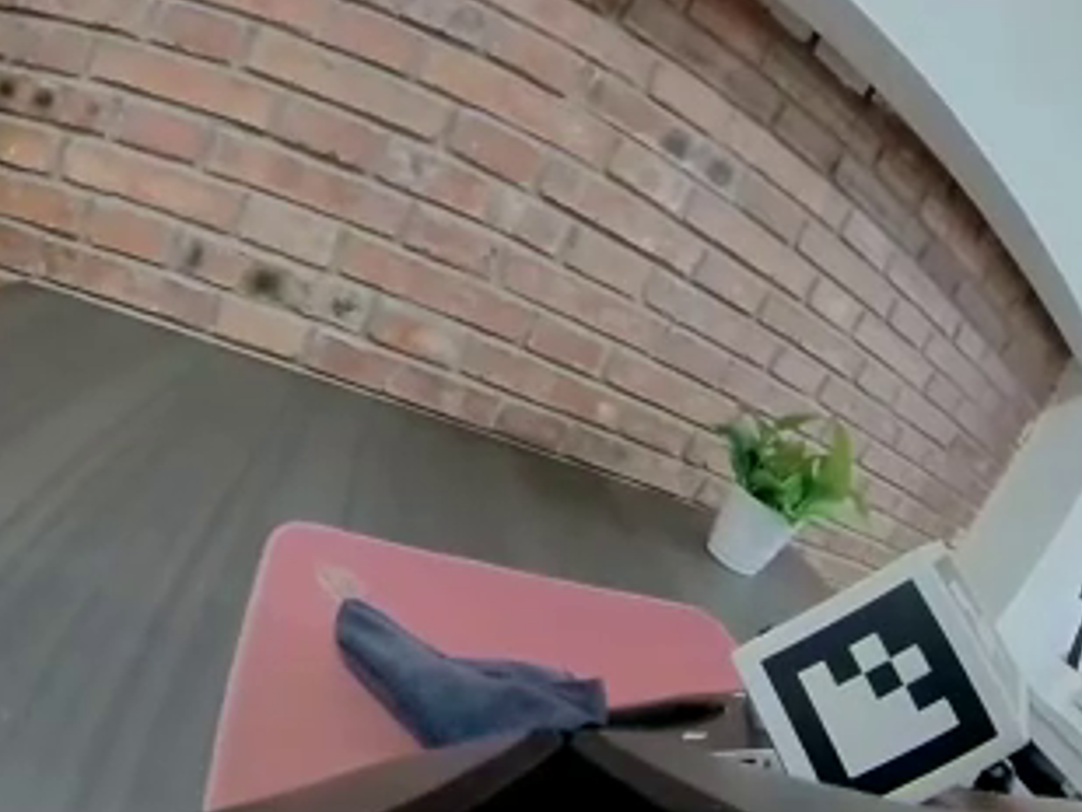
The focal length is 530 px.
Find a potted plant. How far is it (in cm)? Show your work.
Location: (789, 463)
Opposite edges: (726, 496), (856, 489)
Apparent size = √((856 − 726)² + (496 − 489)²) = 130 px
Actual size ≈ 16.2 cm
Distance from the camera = focal length × actual size / apparent size = 530 × 16.2 / 130 = 66.0 cm
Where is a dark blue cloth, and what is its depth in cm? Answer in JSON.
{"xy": [449, 698], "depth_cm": 23.7}
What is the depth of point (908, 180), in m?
0.681
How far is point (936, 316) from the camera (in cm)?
81.3
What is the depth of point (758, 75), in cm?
56.6
